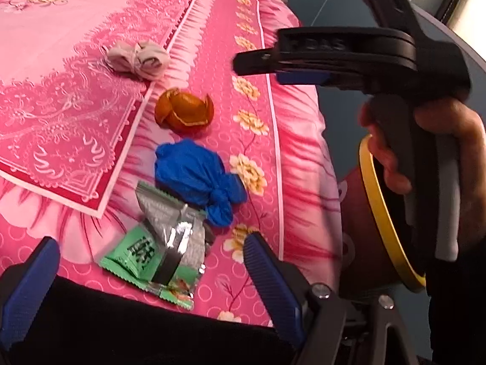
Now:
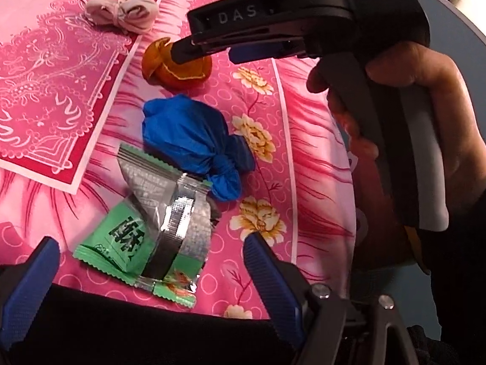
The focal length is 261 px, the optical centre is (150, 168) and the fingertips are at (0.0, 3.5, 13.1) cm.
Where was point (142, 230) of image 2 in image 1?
[153, 247]
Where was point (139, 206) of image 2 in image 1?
[151, 228]
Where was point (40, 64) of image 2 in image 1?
[68, 107]
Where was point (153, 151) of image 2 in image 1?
[163, 186]
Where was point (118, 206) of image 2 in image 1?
[134, 228]
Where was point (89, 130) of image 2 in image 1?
[111, 167]
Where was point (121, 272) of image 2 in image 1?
[135, 278]
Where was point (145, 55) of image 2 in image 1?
[158, 102]
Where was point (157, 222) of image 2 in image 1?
[165, 240]
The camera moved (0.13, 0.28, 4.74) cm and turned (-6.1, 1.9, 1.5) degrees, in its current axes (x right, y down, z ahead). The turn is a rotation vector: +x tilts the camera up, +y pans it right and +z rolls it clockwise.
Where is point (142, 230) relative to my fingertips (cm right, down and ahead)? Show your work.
In image 1: (153, 247)
Lens distortion: small
With the camera's turn undone = (153, 247) rotated by (6.1, -1.9, -1.5) degrees = (146, 218)
Disparity in y = 218 - 230 = -12 px
Pixels from centre = 218 - 168 = 50 px
Depth = (focal length · move down - pixels from centre · move ahead) / disparity = (261 · 0.28 - 50 · 4.74) / (-12) = (73.08 - 237) / (-12) = -163.92 / (-12) = 13.7 cm
Right of the camera = (x - centre x) · depth / focal length = (142 - 150) · 13.7 / 261 = -0.4 cm
Down from the camera = (y - centre y) · depth / focal length = (230 - 168) · 13.7 / 261 = 3.3 cm
From the fingertips = (right, down, depth) - fingertips = (-0.4, 3.3, 13.7) - (0.0, 3.5, 13.1) = (-0.4, -0.2, 0.6) cm
Would the fingertips close on that exact spot? maybe
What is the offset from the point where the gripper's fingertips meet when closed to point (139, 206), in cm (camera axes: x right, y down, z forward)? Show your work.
In image 1: (151, 228)
Lens distortion: small
With the camera's turn undone = (151, 228) rotated by (6.1, -1.9, -1.5) degrees = (144, 199)
Disparity in y = 199 - 206 = -7 px, too small to triangulate
Estimated depth ≈ 15.5 cm
Right of the camera = (x - centre x) · depth / focal length = (139 - 150) · 15.5 / 261 = -0.7 cm
Down from the camera = (y - centre y) · depth / focal length = (206 - 168) · 15.5 / 261 = 2.3 cm
From the fingertips = (right, down, depth) - fingertips = (-0.7, 2.3, 15.5) - (0.0, 3.5, 13.1) = (-0.7, -1.2, 2.4) cm
Would the fingertips close on that exact spot? no
